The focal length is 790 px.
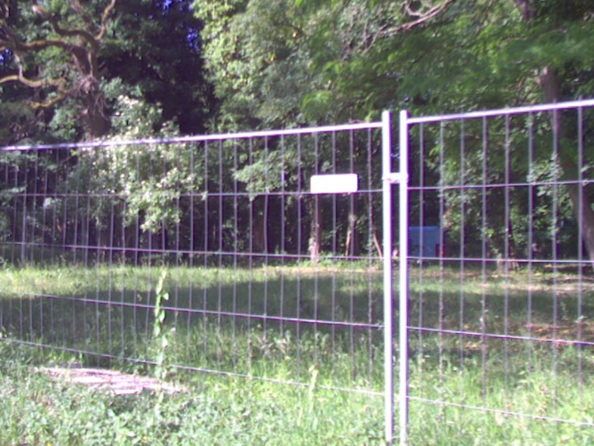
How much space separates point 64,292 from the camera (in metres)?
15.3

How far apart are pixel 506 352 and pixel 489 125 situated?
4.02 metres

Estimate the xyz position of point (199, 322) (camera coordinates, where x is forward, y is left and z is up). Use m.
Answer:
(10.64, 1.34, -1.31)

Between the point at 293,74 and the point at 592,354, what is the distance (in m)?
15.7

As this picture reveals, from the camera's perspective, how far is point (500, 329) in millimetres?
10004

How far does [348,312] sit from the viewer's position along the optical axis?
35.9 ft

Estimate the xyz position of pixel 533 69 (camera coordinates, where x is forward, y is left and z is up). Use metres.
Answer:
(7.25, -1.96, 1.28)

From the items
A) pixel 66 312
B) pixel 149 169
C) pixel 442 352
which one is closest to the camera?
pixel 442 352

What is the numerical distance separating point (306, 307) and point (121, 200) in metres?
13.5

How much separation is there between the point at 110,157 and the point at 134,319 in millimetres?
15640

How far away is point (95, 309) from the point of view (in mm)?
11521

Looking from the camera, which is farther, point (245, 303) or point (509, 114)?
point (245, 303)

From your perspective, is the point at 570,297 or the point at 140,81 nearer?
the point at 570,297

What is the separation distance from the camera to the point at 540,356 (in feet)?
25.9

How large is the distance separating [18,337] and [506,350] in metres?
5.16

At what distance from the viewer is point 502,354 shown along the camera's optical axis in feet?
27.0

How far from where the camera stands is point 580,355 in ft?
27.3

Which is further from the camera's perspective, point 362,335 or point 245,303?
point 245,303

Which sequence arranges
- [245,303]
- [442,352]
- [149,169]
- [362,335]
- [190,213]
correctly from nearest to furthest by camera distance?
[442,352] → [362,335] → [245,303] → [149,169] → [190,213]

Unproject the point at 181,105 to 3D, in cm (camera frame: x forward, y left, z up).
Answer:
(3257, 482, 480)

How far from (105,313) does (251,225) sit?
17.4m

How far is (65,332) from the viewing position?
9.20 metres

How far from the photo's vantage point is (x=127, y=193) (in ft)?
77.1
